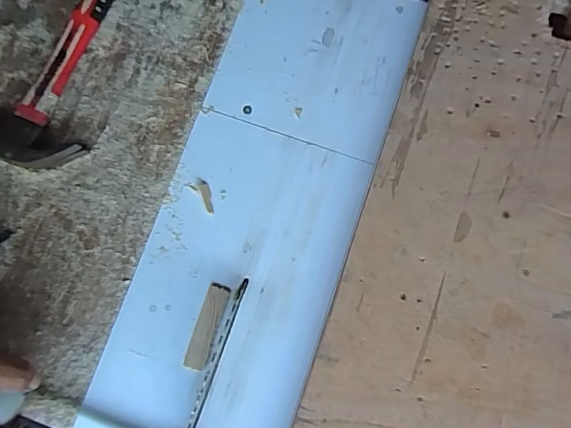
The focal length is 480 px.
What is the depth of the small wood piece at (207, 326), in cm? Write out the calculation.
Opposite edges: (221, 284), (191, 368)
Physical span ≈ 7.2 cm
Span in the image = √((221 − 191)² + (368 − 284)²) = 89 px
Distance = focal length × physical span / span in the image = 480 × 7.2 / 89 = 38.8 cm
